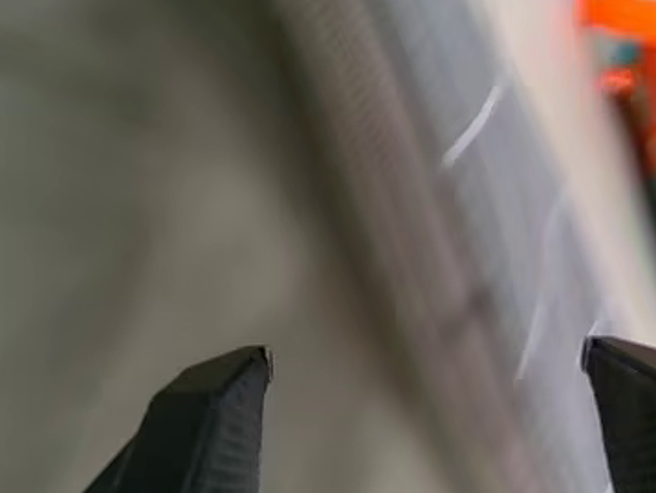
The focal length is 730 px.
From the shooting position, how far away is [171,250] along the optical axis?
134 millimetres

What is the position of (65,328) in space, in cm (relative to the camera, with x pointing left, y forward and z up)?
(3.9, 11.2, -1.3)

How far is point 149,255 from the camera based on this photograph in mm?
130

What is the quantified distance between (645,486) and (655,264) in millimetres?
340

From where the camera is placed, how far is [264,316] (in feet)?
0.466

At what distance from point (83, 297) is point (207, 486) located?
0.055m

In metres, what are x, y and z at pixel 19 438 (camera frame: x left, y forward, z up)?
(0.041, 0.098, -0.026)

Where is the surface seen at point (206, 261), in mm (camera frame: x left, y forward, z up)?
(23, 139, -3)

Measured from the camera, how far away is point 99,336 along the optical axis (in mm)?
115

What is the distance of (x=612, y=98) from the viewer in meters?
0.418

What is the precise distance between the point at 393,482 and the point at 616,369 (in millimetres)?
73

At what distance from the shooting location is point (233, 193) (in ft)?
0.492

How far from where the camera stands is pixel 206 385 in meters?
0.087

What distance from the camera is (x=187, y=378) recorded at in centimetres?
9.2

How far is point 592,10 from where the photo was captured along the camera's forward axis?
0.394 meters
